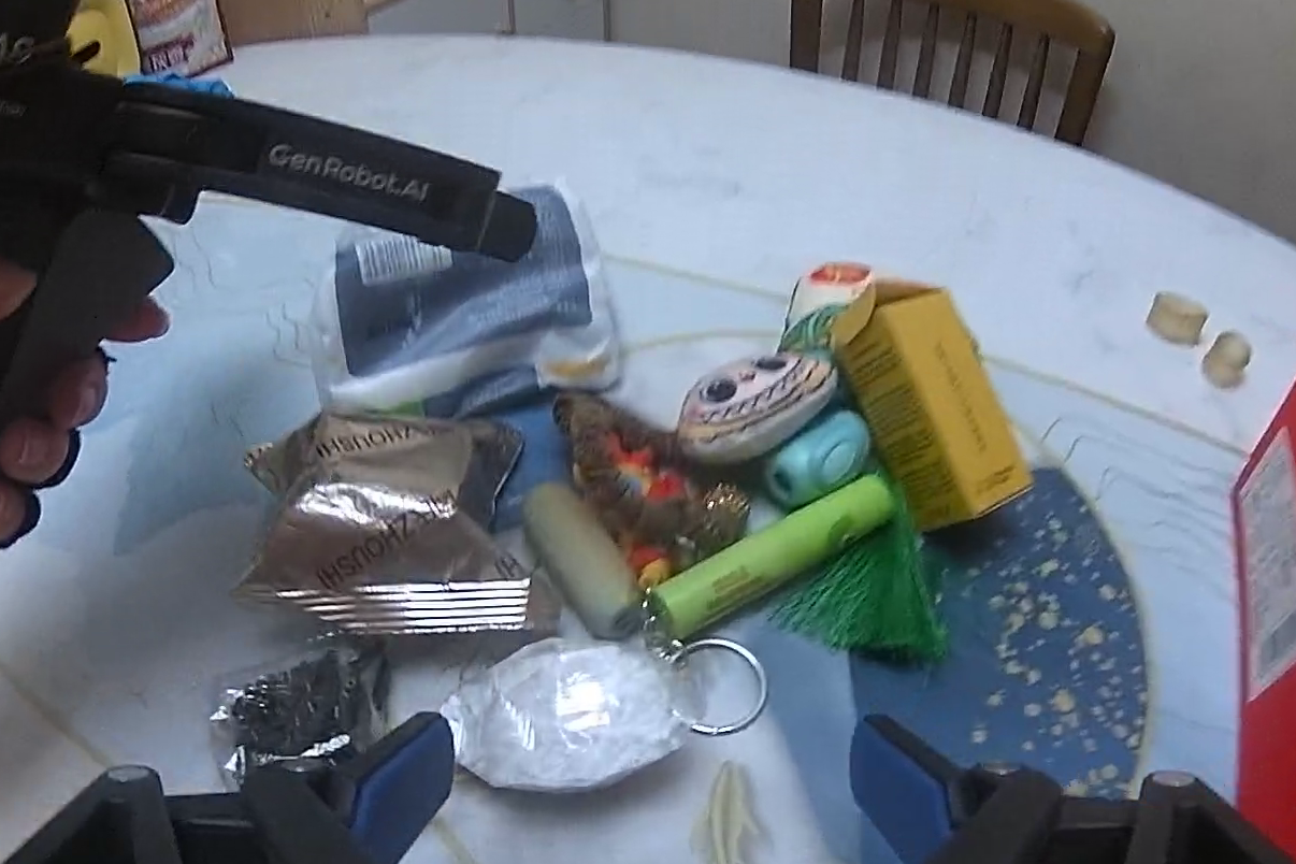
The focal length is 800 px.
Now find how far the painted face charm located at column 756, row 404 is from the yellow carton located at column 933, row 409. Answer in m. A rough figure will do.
0.05 meters
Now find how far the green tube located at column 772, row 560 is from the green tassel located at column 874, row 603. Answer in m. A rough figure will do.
0.03 meters
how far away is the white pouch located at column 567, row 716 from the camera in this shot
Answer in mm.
192 millimeters
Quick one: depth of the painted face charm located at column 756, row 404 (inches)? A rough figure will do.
9 inches
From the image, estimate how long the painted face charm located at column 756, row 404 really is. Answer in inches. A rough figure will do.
2 inches
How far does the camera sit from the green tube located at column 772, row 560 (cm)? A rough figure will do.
23 centimeters
